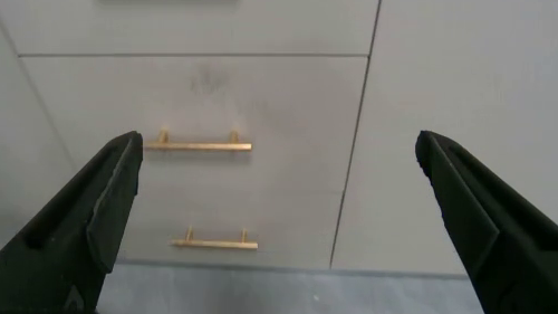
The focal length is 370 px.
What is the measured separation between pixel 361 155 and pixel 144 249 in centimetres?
47.2

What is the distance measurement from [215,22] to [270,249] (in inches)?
18.21

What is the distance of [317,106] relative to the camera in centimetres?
46.4

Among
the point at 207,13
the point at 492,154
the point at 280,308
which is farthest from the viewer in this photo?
the point at 280,308

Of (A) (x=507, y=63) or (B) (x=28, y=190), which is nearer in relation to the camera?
(A) (x=507, y=63)

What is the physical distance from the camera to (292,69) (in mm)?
427

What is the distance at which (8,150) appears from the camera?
20.71 inches

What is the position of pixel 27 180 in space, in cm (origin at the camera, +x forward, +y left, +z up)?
(57.5, 41.6, -3.9)

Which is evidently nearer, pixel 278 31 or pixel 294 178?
pixel 278 31

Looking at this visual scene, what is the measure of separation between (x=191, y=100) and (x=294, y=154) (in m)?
0.16

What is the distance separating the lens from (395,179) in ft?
1.85

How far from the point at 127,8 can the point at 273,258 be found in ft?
1.76

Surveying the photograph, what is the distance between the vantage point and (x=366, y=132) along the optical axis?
0.50 metres

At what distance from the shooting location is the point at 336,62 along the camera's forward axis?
0.42 m

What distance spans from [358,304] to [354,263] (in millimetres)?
91

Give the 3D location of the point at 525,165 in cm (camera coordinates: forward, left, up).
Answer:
(54.5, -35.3, -1.3)

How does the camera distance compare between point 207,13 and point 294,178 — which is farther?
point 294,178

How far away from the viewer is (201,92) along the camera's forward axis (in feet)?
1.47

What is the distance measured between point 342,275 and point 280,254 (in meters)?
0.17

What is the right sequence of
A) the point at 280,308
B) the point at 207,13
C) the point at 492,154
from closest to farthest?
1. the point at 207,13
2. the point at 492,154
3. the point at 280,308

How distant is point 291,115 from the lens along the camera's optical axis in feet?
1.55

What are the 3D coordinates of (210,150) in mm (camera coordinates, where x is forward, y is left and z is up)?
(490, 93, 9)

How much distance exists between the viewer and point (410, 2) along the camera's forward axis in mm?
373
